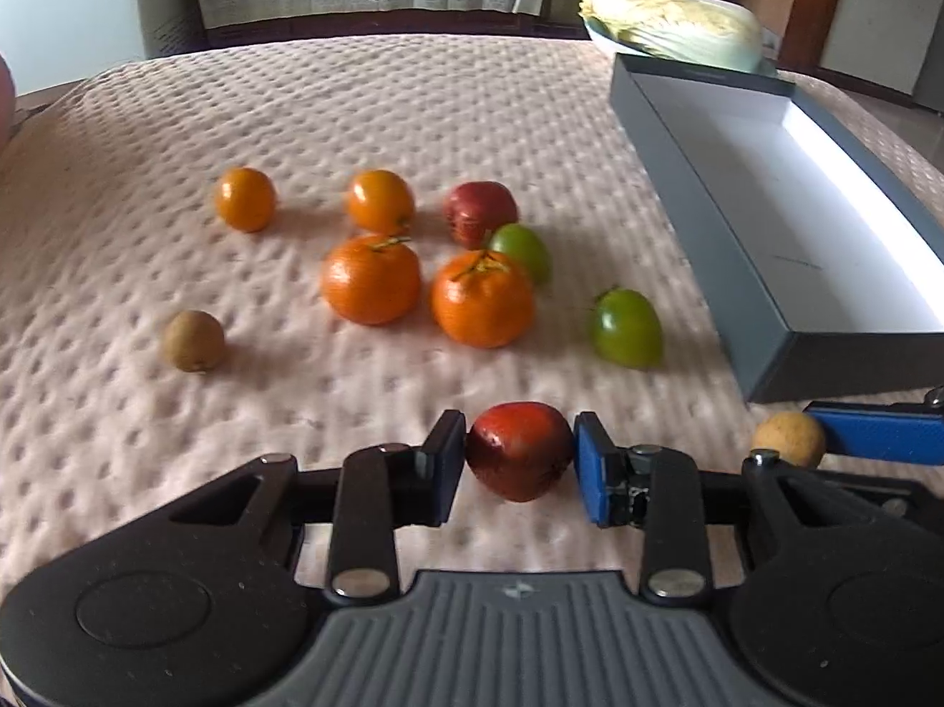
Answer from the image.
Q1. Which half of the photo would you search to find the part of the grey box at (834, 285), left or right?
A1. Right.

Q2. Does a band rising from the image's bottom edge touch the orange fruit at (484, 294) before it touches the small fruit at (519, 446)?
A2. No.

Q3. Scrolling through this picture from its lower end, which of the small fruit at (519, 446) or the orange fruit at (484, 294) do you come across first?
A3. The small fruit.

